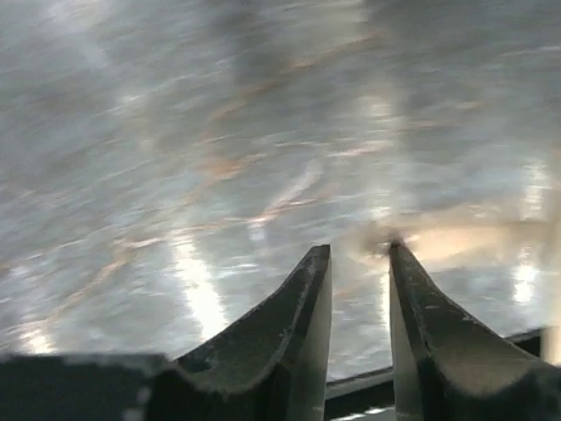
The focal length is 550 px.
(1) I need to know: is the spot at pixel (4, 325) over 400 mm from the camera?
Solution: no
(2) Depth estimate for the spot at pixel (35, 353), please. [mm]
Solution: 238 mm
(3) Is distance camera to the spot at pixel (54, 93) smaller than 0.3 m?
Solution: yes
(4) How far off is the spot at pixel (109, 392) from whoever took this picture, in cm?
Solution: 3.5 cm
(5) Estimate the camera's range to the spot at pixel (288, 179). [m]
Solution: 0.194 m
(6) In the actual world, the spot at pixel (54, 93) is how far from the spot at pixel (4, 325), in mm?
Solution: 99 mm
